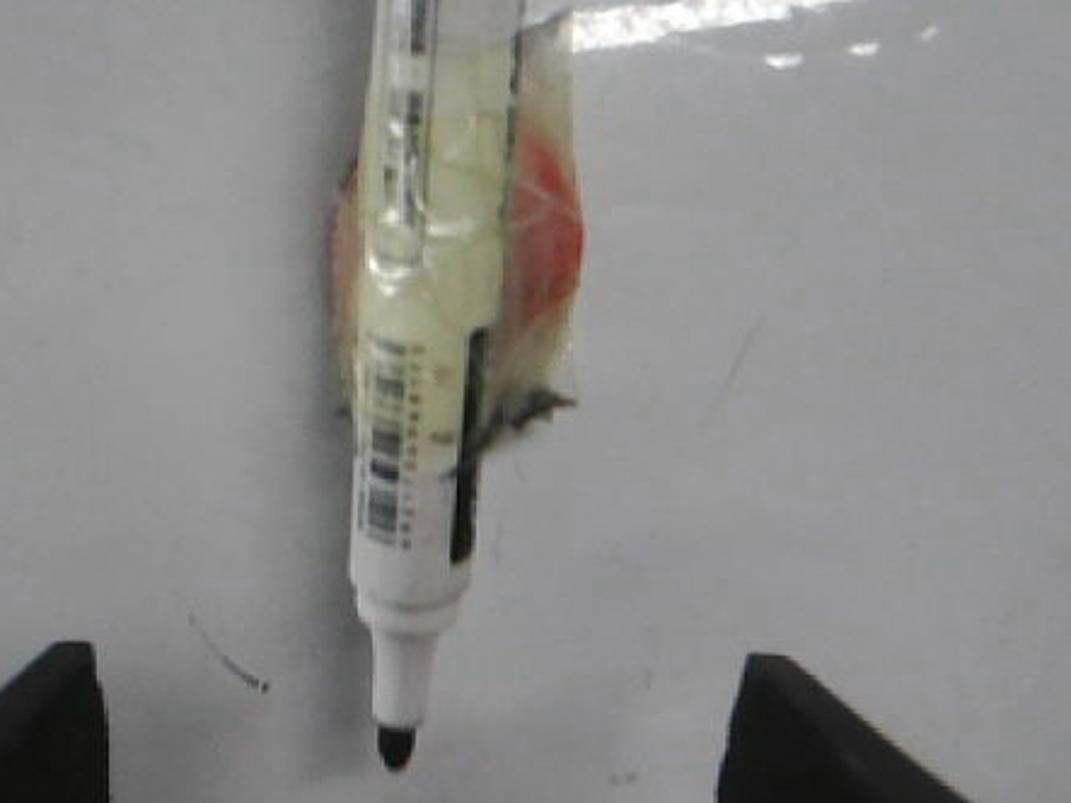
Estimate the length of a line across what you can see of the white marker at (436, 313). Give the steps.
Physical span ≈ 1.6 cm
Opposite edges: (355, 307), (497, 318)
Span in the image = sqrt((497 - 355)^2 + (318 - 307)^2) = 142 px
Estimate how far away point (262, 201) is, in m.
0.148
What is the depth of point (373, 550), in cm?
13.6
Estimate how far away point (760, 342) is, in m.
0.157
